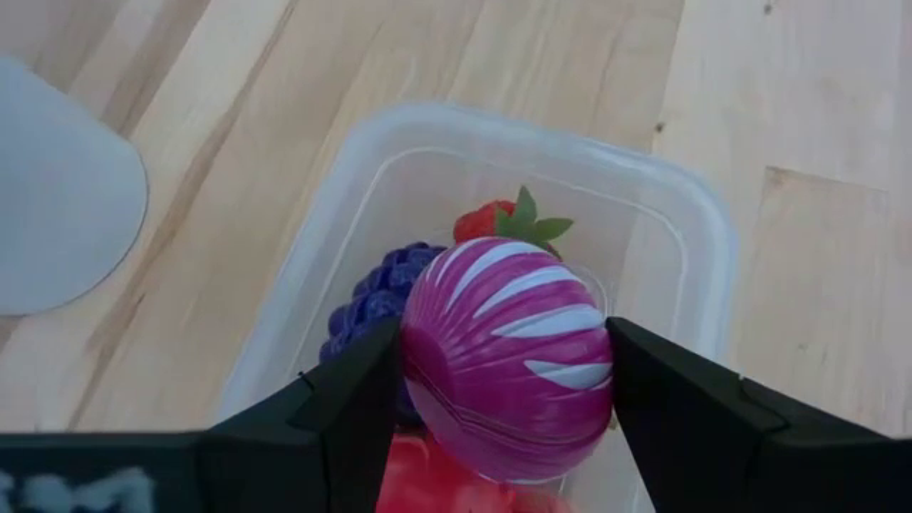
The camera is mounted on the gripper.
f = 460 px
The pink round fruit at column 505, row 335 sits 22 mm from the gripper's fingertips.
